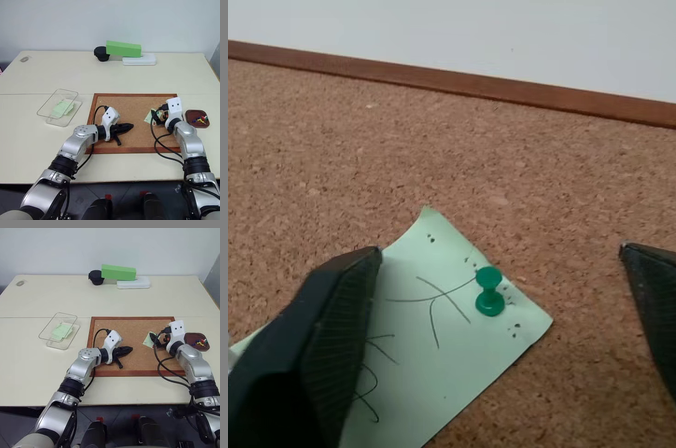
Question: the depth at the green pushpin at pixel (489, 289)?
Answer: 89 millimetres.

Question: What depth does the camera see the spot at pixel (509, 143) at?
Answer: 145 millimetres.

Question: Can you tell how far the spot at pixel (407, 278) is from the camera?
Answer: 104 millimetres.

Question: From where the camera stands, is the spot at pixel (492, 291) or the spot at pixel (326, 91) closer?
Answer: The spot at pixel (492, 291).

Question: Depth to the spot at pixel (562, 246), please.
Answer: 110 millimetres.

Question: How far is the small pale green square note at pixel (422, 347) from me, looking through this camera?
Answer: 90 millimetres.

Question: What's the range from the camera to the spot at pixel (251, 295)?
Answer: 105 millimetres.

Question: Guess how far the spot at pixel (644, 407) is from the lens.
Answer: 79 millimetres.

